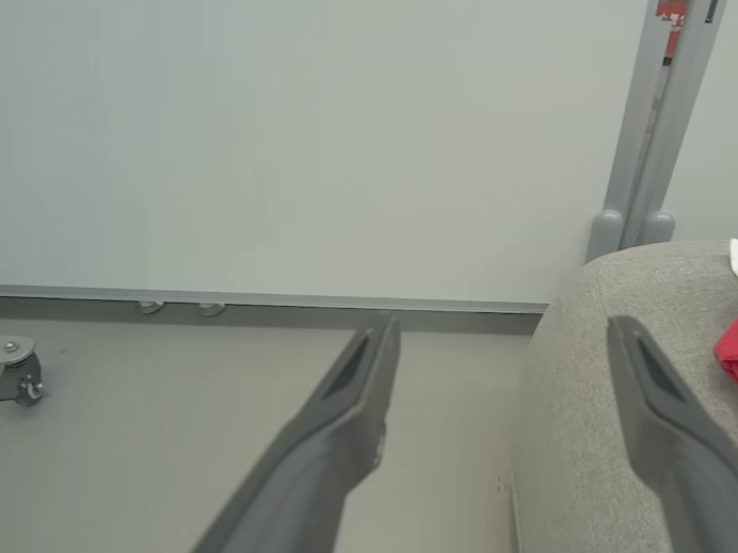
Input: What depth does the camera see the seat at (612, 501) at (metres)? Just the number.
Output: 0.248
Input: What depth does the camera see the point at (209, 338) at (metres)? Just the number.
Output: 0.903
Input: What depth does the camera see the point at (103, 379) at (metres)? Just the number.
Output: 0.839
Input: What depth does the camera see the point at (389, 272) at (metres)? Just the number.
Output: 0.784
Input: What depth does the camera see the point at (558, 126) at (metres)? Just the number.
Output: 0.627
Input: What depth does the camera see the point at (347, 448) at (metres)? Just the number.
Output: 0.085
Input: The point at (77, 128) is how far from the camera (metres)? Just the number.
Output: 0.736
